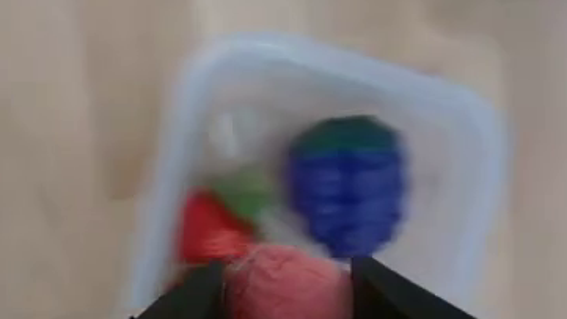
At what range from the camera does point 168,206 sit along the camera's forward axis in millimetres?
210

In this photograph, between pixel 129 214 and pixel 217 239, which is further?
pixel 129 214

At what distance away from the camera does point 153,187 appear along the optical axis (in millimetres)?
208

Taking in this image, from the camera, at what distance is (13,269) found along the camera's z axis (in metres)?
0.19

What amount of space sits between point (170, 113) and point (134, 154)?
0.074 ft

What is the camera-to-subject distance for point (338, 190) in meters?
0.19

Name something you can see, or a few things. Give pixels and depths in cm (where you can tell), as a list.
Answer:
- pink-red berry (285, 318): 9.7 cm
- clear tupperware (470, 142)

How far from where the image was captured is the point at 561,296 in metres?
0.28

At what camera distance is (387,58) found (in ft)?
0.78

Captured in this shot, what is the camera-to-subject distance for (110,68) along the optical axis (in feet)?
0.66

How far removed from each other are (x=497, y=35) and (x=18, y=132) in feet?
0.71

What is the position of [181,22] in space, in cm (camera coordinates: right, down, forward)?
(-4.2, -5.5, 20.7)

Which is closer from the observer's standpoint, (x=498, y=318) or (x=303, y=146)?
(x=303, y=146)

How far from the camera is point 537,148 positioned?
10.48 inches

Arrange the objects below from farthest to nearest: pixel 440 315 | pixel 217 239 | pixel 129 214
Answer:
1. pixel 129 214
2. pixel 217 239
3. pixel 440 315

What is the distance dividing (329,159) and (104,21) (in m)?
0.10

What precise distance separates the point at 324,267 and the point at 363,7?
0.16m

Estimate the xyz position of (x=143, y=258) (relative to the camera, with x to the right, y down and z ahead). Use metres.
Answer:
(-0.060, 0.042, 0.209)
